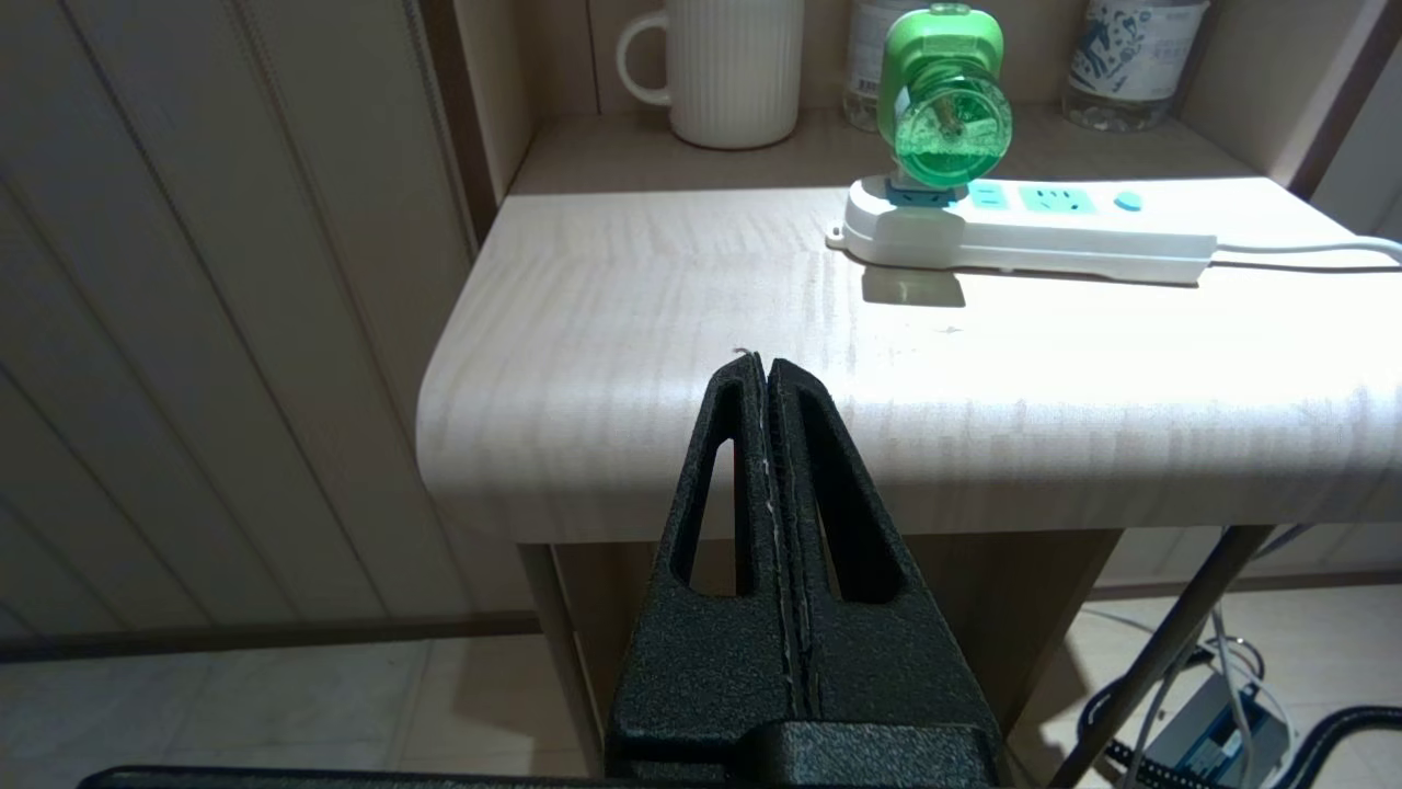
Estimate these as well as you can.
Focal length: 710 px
What length does the power strip near x=1010, y=226 have, in cm? Tell me briefly. -> Lengthwise, the power strip near x=1010, y=226 comes in at around 16.8 cm.
Could you estimate how far the power strip near x=1010, y=226 is from the camera, in cm? Tell me briefly. -> The camera is separated from the power strip near x=1010, y=226 by 33.4 cm.
